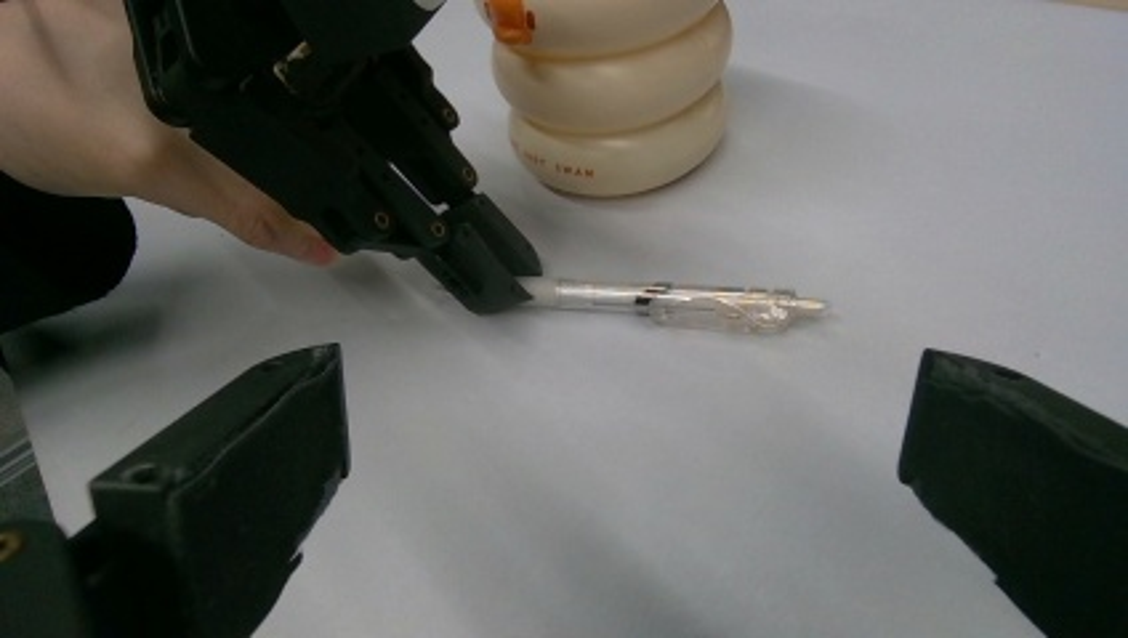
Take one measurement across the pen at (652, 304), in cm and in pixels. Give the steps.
True size ≈ 10.6 cm
Edge pixels: (529, 297), (824, 315)
Size in pixels = √((824 − 529)² + (315 − 297)²) = 296 px
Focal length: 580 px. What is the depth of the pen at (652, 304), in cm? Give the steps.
Distance from the camera = focal length × true size / size in pixels = 580 × 10.6 / 296 = 20.8 cm
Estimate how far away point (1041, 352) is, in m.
0.176
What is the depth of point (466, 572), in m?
0.163
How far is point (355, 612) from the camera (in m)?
0.161
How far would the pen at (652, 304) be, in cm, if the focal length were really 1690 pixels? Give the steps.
Distance from the camera = focal length × true size / size in pixels = 1690 × 10.6 / 296 = 60.5 cm
